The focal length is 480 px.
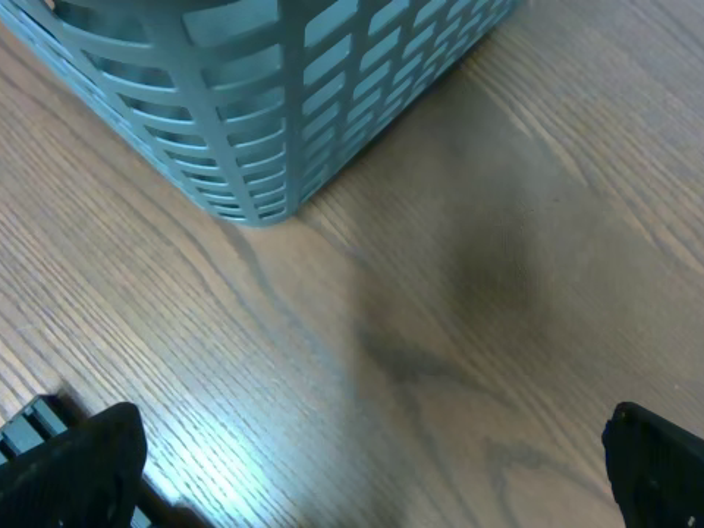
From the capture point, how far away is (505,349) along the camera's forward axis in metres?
0.343

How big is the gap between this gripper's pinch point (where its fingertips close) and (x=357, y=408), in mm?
239

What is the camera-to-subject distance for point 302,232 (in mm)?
356

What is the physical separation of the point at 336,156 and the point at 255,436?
0.192 meters

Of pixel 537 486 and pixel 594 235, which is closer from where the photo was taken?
pixel 537 486

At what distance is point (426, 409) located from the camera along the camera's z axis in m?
0.327

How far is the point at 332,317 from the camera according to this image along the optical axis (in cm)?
34.1

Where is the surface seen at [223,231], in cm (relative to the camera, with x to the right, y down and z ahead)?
(-9.3, -2.4, 35.2)

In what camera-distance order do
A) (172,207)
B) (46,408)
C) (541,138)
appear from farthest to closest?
1. (541,138)
2. (172,207)
3. (46,408)

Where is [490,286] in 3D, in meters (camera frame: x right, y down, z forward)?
(0.104, 0.017, 0.355)

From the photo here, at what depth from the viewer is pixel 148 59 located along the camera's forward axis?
154mm

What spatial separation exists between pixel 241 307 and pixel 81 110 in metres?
0.196

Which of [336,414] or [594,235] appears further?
[594,235]

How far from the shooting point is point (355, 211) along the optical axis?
1.192ft

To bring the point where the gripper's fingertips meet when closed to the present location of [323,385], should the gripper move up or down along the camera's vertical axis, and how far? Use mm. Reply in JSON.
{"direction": "down", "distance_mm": 49}

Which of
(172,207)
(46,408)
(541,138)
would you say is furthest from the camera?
(541,138)

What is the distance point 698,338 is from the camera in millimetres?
354

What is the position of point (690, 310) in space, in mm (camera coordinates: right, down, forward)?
(265, 36, 360)

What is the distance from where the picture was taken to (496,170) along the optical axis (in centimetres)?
38.1

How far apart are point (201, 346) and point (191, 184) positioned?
118 mm

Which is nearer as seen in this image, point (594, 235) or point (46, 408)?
point (46, 408)

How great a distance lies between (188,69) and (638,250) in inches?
14.14

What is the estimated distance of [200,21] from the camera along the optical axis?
0.465 feet

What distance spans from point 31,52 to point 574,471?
0.509 m

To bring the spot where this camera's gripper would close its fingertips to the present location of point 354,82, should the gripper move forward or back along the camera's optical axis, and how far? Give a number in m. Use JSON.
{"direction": "forward", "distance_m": 0.135}

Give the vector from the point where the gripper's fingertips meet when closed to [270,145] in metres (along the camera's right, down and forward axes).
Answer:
(-0.040, -0.088, 0.124)

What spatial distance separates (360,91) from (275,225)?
0.449ft
